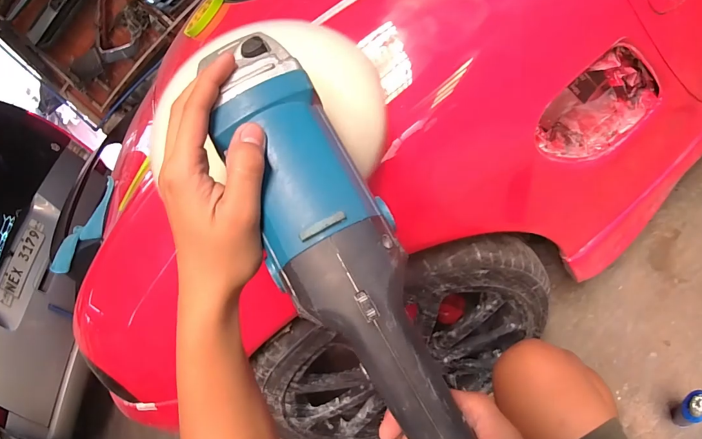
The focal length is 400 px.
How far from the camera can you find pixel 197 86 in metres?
0.243

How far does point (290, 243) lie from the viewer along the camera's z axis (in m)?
0.238

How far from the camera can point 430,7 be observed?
15.92 inches

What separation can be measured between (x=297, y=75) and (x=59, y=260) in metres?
0.905

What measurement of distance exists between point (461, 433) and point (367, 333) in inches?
3.73

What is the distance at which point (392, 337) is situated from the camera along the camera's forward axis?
0.734 ft

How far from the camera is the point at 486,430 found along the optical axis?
0.786 ft

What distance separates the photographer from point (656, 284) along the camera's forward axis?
30.61 inches

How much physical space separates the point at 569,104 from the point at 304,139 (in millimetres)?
509

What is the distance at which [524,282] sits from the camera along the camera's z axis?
0.628 meters

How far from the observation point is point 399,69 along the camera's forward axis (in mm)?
452

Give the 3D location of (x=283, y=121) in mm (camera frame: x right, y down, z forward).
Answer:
(-45, -65, 256)

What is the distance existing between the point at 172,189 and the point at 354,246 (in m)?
0.121

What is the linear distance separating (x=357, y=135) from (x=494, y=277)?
13.90 inches

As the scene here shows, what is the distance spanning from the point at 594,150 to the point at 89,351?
111.9cm

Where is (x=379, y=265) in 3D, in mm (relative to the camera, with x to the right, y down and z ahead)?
(17, 27, 234)

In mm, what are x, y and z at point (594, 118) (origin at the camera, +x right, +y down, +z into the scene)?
(398, -175, 558)

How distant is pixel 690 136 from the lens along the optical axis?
60.3 cm
